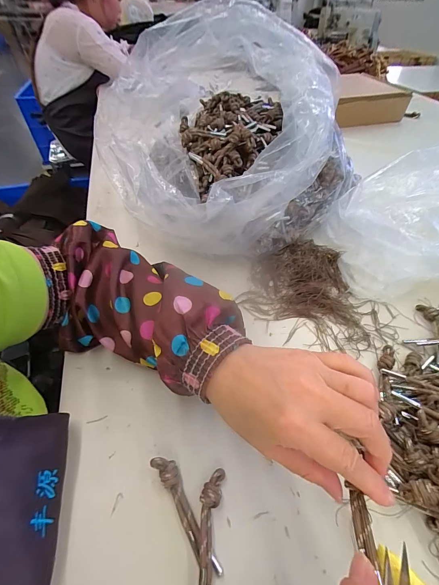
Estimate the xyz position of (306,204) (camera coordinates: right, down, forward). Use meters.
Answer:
(0.131, -0.133, 0.419)

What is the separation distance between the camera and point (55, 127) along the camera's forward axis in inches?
49.96

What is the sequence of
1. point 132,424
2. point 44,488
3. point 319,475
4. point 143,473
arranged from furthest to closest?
point 132,424
point 143,473
point 44,488
point 319,475

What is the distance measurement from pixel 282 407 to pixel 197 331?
8.8 centimetres

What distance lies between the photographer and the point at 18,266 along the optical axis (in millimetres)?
260

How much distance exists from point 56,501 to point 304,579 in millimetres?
188

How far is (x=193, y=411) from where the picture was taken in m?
0.29

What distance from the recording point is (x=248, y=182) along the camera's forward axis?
0.32 meters

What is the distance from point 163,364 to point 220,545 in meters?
0.14

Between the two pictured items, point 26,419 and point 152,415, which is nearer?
point 26,419

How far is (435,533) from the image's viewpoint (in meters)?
0.22

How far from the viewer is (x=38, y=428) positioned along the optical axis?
23.0cm

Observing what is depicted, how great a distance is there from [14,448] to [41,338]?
1.532 feet

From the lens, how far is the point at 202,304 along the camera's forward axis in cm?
23.8

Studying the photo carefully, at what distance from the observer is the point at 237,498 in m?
0.24

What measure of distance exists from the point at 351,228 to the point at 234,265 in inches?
6.71

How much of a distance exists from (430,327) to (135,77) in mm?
523

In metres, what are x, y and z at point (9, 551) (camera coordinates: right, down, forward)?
(-0.128, 0.159, 0.190)

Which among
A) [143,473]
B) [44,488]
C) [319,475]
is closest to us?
[319,475]

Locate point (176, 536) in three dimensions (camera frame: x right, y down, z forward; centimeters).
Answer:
(-3.2, 18.6, 22.8)

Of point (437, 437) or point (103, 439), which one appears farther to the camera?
point (103, 439)

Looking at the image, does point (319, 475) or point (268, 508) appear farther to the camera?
point (268, 508)

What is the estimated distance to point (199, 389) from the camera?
22.2 centimetres
